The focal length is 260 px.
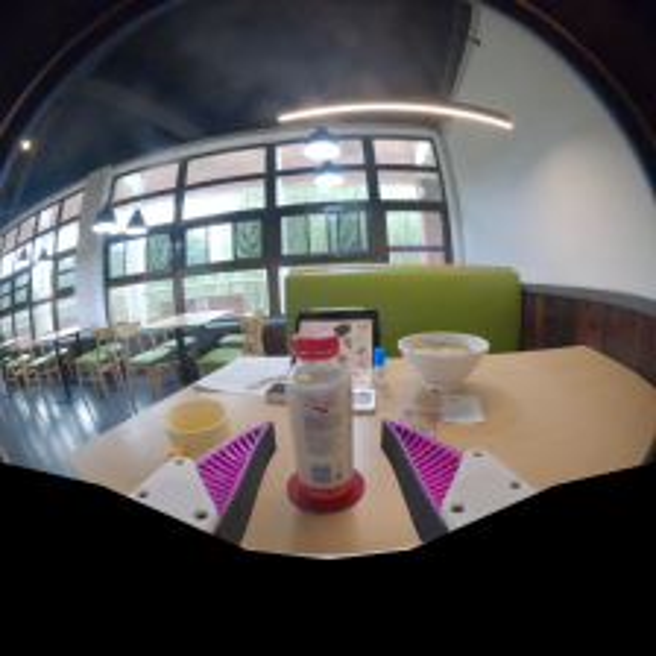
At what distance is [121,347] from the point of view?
90.46 inches

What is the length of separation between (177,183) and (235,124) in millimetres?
1086

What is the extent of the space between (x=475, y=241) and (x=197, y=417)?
2542 mm

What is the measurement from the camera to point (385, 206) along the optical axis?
2.71 metres

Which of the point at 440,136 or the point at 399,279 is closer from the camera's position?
the point at 399,279

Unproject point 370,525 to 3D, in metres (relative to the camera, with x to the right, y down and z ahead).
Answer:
(0.039, 0.191, 0.186)

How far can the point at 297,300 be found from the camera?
1.34 metres

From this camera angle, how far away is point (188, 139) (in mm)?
2133

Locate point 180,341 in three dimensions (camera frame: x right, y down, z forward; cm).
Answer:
(-136.0, 13.3, 204.3)

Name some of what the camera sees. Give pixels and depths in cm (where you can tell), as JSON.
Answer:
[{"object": "white bowl", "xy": [443, 361], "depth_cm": 42.1}, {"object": "laptop", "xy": [338, 335]}, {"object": "bottle", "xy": [320, 417], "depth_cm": 19.5}, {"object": "small yellow cup", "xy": [197, 423], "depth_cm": 29.4}, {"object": "green bench seat", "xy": [411, 303], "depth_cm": 123.3}, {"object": "table", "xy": [543, 411]}]

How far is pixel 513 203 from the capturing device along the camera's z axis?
119.3cm

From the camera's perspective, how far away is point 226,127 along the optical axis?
2.18m

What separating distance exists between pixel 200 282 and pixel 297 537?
324.5 centimetres

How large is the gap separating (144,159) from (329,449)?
4.11 meters

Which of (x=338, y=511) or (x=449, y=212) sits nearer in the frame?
(x=338, y=511)

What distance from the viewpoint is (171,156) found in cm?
233.7

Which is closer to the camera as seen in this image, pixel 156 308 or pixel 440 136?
pixel 440 136

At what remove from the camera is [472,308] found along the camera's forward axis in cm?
116.5
